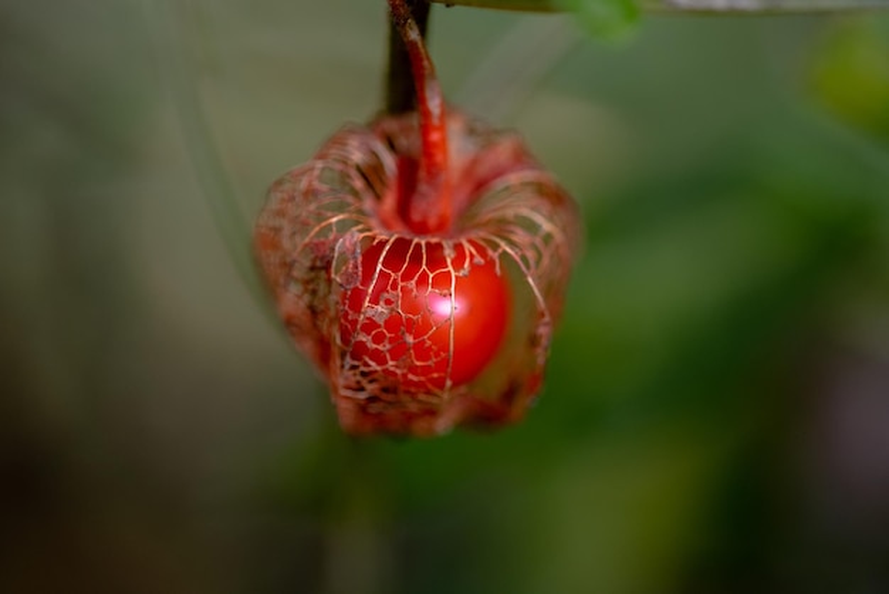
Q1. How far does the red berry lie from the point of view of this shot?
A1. about 13.1 cm

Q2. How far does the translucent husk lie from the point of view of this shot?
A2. about 13.8 cm

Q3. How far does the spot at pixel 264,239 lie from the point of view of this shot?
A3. about 14.2 cm

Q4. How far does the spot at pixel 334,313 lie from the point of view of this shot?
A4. about 13.3 cm

